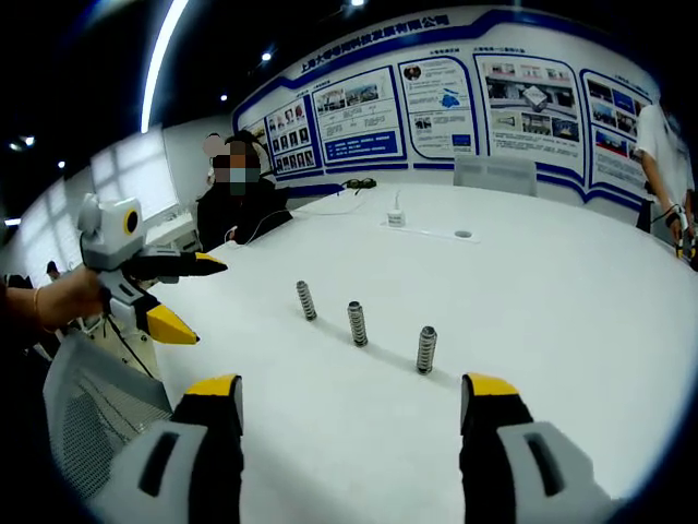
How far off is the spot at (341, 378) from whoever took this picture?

8.6 in.

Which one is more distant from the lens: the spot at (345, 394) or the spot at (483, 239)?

The spot at (483, 239).

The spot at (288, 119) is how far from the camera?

109.1 in.

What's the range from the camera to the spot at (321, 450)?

5.9 in.

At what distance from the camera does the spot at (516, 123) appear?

50.3 in.

